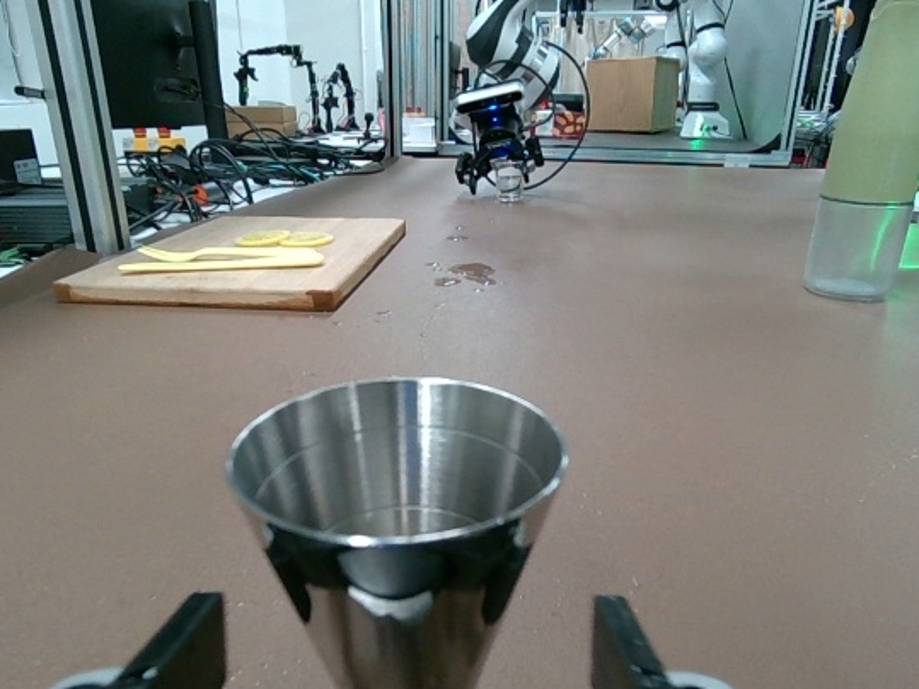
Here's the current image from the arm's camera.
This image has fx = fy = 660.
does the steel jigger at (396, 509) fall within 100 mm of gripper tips Yep
